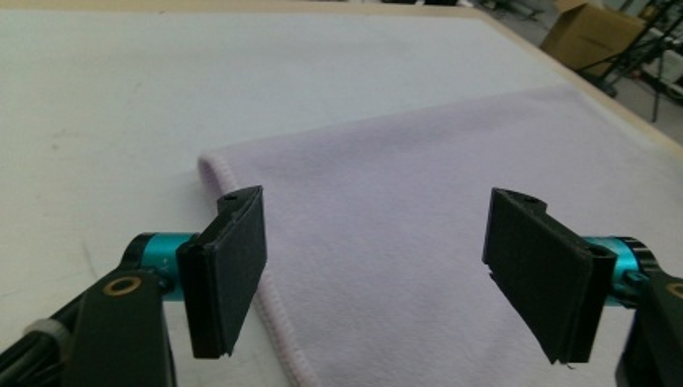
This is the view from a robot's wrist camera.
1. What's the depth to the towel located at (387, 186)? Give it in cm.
20.5
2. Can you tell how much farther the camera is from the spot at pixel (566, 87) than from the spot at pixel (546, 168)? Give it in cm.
11.9
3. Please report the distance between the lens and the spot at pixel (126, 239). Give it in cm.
14.3
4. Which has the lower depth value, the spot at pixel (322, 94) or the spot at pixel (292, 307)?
spot at pixel (292, 307)
